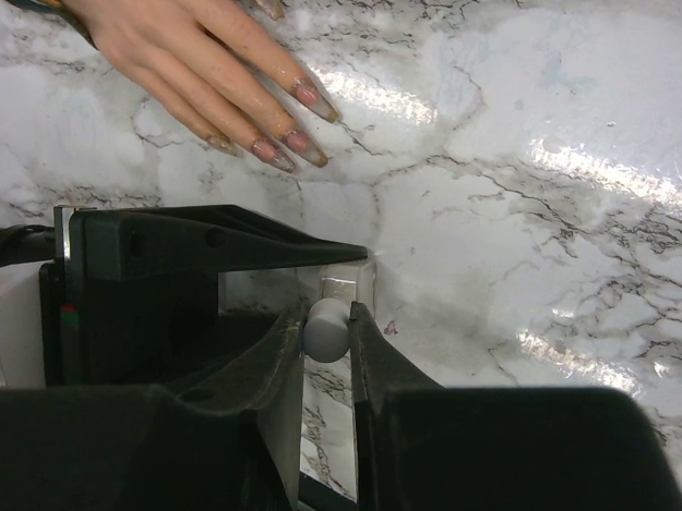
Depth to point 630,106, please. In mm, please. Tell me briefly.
From the lens, point 630,106 is about 177 mm away.
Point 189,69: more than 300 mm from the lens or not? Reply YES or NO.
NO
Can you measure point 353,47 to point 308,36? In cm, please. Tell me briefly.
From point 353,47 to point 308,36 it is 2.4 cm.
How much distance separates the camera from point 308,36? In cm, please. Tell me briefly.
Point 308,36 has a depth from the camera of 21.3 cm.
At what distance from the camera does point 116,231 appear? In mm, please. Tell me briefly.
Point 116,231 sits 132 mm from the camera.
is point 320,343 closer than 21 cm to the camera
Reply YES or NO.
YES
